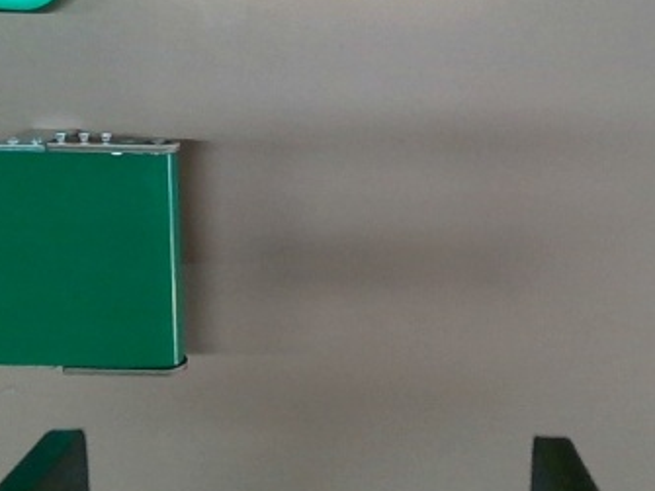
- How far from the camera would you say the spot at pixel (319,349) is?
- 59.8 centimeters
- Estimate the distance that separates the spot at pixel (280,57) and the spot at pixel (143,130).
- 11.2 centimeters
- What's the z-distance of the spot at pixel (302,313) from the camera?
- 58.9 centimeters
